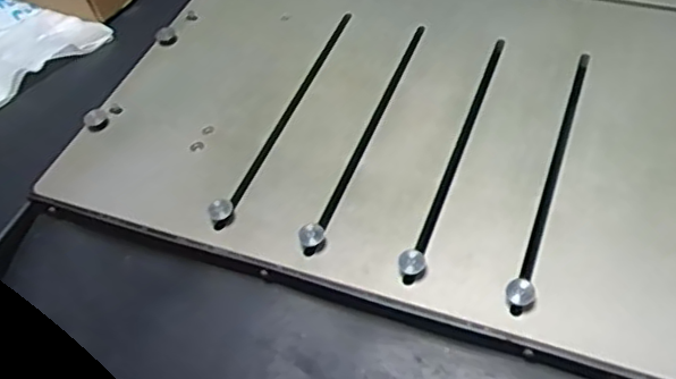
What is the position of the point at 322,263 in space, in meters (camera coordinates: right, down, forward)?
(-0.011, 0.055, 0.512)

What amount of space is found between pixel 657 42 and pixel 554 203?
0.22 meters

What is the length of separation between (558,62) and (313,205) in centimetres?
26.4

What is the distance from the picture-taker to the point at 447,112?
0.58m

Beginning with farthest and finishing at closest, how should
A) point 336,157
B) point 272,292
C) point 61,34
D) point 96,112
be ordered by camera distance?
point 61,34 > point 96,112 > point 336,157 > point 272,292

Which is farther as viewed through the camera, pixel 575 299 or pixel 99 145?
pixel 99 145

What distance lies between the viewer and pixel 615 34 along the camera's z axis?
62.7 cm

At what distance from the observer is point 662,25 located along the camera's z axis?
0.63 metres

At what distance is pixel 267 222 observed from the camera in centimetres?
53.7

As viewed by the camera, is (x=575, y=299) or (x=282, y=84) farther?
(x=282, y=84)

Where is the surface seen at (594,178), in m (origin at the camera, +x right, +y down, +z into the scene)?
(0.202, -0.008, 0.526)

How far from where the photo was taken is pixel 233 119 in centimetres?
61.9

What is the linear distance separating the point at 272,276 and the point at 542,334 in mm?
200

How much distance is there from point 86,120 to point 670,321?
504 mm

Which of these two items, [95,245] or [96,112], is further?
[96,112]

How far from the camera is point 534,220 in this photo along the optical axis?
0.51 meters

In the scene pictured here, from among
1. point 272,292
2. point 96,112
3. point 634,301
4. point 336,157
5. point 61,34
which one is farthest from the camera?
point 61,34

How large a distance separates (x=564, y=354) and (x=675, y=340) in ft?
0.24

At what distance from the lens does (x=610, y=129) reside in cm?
55.7

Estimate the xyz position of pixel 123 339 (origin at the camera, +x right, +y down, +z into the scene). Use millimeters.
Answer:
(-164, 115, 532)

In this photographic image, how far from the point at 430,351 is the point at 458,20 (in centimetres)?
34.1

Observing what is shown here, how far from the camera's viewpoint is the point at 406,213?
52.5cm

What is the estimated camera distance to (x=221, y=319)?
20.57 inches
